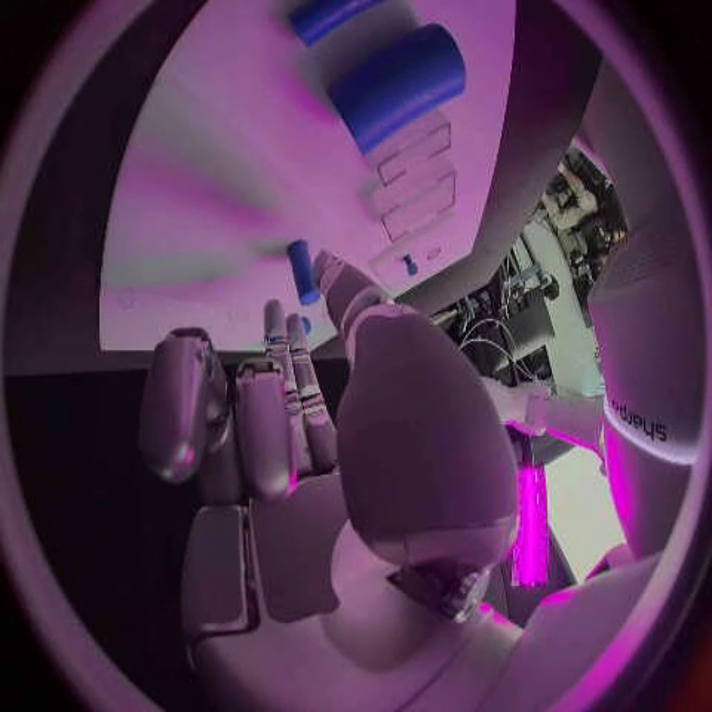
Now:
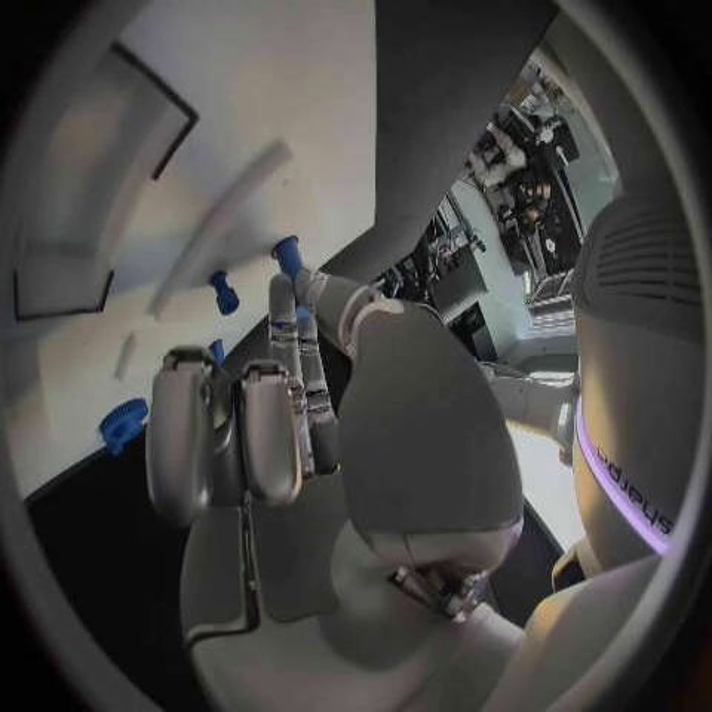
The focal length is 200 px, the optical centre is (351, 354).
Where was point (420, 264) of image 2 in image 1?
[495, 299]
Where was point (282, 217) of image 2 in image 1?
[438, 239]
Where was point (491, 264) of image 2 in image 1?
[562, 310]
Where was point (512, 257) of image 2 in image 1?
[584, 306]
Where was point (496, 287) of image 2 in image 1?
[564, 334]
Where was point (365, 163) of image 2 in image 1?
[475, 220]
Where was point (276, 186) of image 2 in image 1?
[443, 225]
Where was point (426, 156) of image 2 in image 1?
[504, 216]
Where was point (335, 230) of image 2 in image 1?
[452, 253]
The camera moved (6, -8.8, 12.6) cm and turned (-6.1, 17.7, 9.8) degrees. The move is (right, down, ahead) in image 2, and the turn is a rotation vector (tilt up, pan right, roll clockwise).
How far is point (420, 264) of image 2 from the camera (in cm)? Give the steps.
In image 1: (495, 299)
Lens distortion: too large to triangulate
Depth by eye ≈ 64.7 cm
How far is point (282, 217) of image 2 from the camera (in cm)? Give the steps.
In image 1: (438, 239)
Lens distortion: too large to triangulate
Depth by eye ≈ 11.0 cm
